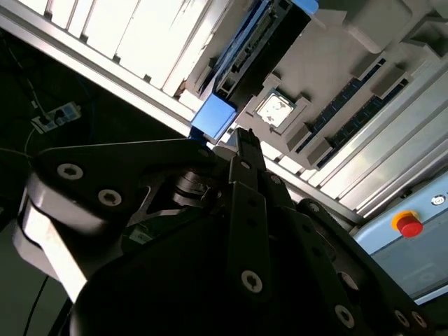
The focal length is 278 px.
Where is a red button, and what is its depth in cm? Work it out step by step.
Location: (407, 225)
Edges: (401, 234), (417, 218)
Size in pixels = sqrt((417 - 401)^2 + (234 - 218)^2) = 23 px
Physical size ≈ 2.9 cm
Distance = focal length * physical size / size in pixels = 278 * 2.9 / 23 = 35.1 cm
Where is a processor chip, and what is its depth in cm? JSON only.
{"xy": [274, 109], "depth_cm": 32.7}
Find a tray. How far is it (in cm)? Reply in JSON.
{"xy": [336, 70], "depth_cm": 31.4}
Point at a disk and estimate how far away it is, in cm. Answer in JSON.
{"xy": [211, 121], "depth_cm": 18.6}
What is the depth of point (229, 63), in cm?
18.4
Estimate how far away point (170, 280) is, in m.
0.06
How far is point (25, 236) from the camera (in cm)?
8.0
